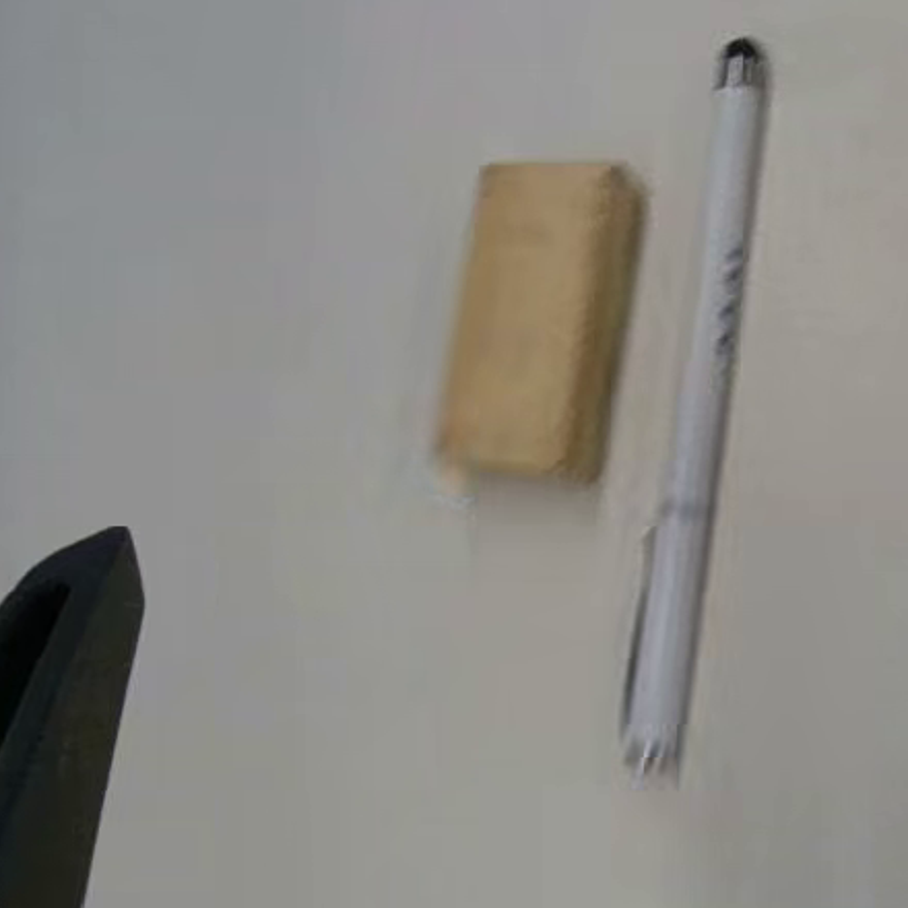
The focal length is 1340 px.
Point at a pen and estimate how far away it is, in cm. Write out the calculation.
Location: (694, 405)
Opposite edges: (646, 775), (747, 39)
Apparent span = sqrt((747 - 646)**2 + (775 - 39)**2) = 743 px
Actual span ~ 14.9 cm
Depth = focal length * actual span / apparent span = 1340 * 14.9 / 743 = 26.9 cm
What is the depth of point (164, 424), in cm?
32.2
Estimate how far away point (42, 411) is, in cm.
33.9
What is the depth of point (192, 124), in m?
0.328
